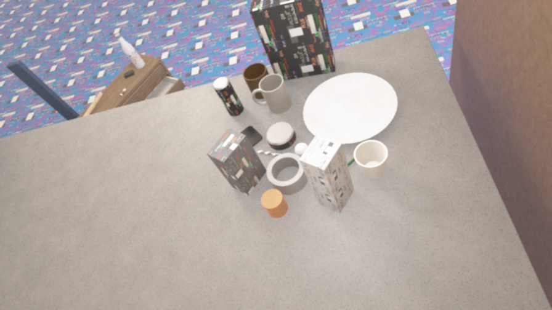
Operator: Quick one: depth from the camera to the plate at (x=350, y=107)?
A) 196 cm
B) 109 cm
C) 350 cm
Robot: B
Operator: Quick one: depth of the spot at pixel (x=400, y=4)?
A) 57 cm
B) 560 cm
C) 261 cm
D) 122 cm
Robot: C
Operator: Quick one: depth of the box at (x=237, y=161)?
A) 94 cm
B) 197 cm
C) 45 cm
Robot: A
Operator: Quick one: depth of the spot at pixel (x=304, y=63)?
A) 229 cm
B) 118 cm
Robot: B
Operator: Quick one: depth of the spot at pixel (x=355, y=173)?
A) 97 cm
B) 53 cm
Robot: A
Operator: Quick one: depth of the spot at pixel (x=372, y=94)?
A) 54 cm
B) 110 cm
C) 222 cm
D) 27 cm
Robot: B
